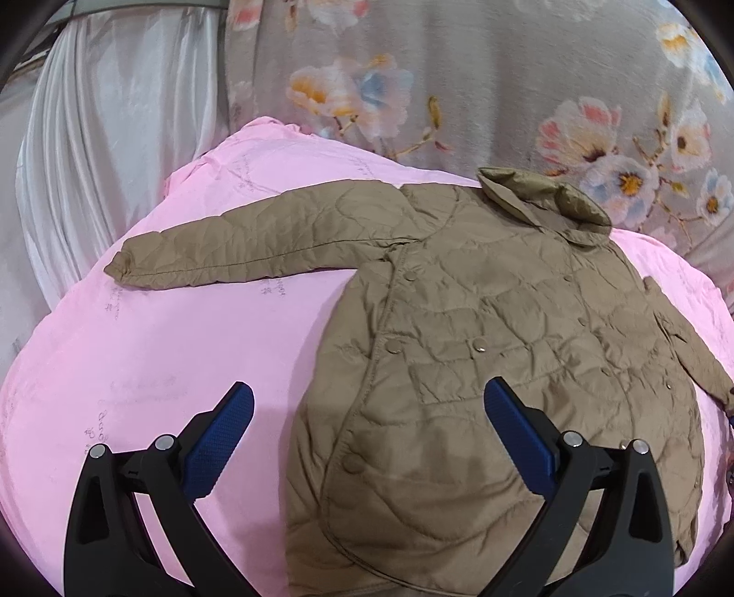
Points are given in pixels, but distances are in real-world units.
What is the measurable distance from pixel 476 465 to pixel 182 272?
0.356 metres

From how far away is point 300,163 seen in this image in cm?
44.0

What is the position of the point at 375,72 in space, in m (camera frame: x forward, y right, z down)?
(0.422, 0.016, -0.442)

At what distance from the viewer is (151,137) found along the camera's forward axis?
0.327 meters

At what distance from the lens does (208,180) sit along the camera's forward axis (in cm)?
39.1

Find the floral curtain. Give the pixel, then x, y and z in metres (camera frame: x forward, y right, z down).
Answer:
[459,78], at (0.383, 0.170, -0.405)

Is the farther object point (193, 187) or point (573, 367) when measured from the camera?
point (193, 187)

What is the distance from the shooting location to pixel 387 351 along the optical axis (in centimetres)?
21.4

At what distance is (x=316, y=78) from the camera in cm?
46.2

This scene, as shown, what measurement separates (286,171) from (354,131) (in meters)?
0.229

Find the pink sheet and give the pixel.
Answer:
[184,349]

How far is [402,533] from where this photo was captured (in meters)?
0.115

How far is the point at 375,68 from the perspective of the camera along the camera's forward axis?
415 mm

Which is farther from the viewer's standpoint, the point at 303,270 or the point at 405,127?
the point at 405,127

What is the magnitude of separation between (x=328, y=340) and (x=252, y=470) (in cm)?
11.3

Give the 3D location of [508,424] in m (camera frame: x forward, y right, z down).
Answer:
(0.086, 0.051, 0.045)

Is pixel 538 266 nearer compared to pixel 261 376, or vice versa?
pixel 261 376

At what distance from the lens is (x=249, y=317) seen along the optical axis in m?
0.260

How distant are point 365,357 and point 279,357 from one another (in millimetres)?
78
